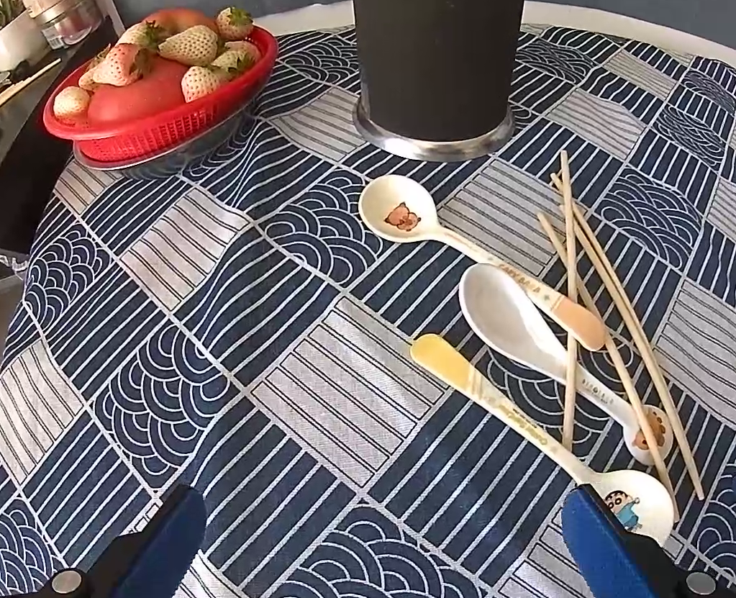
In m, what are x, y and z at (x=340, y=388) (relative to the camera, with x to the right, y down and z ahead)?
(-0.013, 0.043, 0.210)

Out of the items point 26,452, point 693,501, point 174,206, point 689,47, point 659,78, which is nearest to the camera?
point 693,501

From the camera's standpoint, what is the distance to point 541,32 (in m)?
0.40

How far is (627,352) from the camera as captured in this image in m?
0.21

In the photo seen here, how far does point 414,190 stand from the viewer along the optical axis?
256mm

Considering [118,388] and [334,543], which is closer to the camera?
[334,543]

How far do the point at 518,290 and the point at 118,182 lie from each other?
0.30 m

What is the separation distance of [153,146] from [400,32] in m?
0.16

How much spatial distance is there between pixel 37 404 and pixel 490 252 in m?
0.28

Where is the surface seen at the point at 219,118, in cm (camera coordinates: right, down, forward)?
(-9.5, -11.9, 26.0)

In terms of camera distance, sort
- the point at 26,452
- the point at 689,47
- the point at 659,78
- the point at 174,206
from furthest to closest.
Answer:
the point at 689,47 → the point at 659,78 → the point at 174,206 → the point at 26,452

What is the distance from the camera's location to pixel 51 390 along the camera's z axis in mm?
217

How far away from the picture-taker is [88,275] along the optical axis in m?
0.26

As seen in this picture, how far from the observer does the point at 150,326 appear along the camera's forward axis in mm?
236

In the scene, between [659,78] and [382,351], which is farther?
[659,78]

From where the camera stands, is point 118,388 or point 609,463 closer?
point 609,463

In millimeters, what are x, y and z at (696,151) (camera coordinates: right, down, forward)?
(283, -143, 295)

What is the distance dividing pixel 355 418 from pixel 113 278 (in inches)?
7.21

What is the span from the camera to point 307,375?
21.4cm

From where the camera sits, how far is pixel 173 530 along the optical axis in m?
0.08

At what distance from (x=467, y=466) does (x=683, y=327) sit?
0.16m

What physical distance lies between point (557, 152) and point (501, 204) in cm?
7.5

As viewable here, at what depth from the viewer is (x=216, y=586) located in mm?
161
